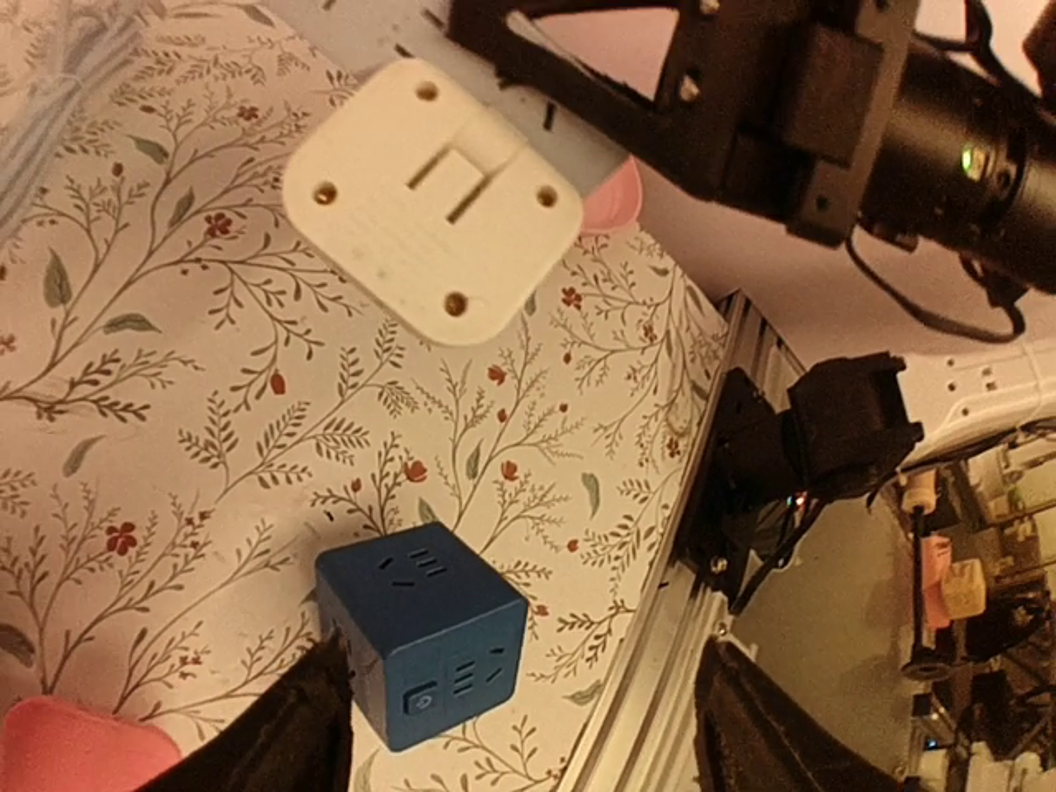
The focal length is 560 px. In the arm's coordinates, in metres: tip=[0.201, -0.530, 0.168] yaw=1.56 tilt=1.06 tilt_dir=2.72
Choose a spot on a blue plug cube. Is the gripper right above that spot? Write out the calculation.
Blue plug cube: pixel (431, 622)
Going straight down, the gripper lands at: (306, 653)
Offset right in the image ≈ 0.022 m
Offset up in the image ≈ 0.014 m
Image right, in the arm's axes = (cos(yaw), sin(yaw)) = (cos(1.56), sin(1.56)) = (0.011, 1.000)
Image up, in the arm's axes = (-sin(yaw), cos(yaw)) = (-1.000, 0.011)
Move = offset right × image right + offset up × image up = 0.022 × (0.011, 1.000) + 0.014 × (-1.000, 0.011) = (-0.014, 0.022) m
New position = tip + move = (0.201, -0.530) + (-0.014, 0.022) = (0.187, -0.508) m
Distance to move = √((-0.014)² + 0.022²) = 0.026 m
Lined up (within 0.02 m)? 0.026 ≥ 0.02, so no
